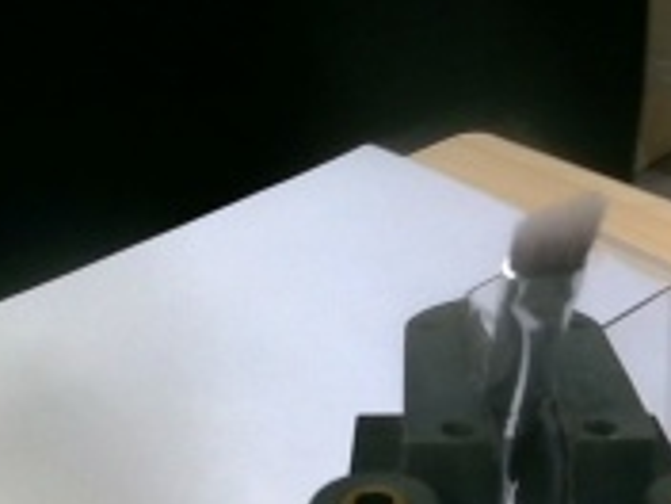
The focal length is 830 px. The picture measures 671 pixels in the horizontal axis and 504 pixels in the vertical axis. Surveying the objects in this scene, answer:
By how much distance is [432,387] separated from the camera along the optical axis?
0.085 meters

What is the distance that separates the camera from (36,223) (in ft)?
3.006

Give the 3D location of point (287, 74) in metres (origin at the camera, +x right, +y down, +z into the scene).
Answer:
(-0.053, -0.209, 1.013)

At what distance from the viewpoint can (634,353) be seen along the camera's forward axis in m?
0.269

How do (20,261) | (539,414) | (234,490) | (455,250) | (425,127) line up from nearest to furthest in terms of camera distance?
(539,414), (234,490), (455,250), (20,261), (425,127)

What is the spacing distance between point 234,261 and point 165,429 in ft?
0.519

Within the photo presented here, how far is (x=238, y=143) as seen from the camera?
100.6 centimetres

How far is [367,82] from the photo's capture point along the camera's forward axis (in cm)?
107.9

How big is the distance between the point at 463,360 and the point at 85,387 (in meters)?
0.400

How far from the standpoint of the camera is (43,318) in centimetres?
53.4

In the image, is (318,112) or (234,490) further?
(318,112)

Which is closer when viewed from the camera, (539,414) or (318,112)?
(539,414)

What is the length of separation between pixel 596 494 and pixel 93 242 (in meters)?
0.928

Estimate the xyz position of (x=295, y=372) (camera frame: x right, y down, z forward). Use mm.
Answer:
(-20, 63, 430)

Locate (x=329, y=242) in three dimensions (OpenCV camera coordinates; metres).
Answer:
(-0.002, -0.005, 0.541)

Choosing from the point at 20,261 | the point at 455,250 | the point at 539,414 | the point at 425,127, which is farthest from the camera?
the point at 425,127

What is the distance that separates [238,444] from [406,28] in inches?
31.54

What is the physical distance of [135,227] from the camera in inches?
38.25

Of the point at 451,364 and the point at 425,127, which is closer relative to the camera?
the point at 451,364

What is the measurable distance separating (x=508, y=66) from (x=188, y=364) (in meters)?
0.882

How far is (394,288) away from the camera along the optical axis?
477 mm

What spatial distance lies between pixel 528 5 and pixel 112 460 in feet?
3.217

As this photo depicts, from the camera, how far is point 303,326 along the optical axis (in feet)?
1.522
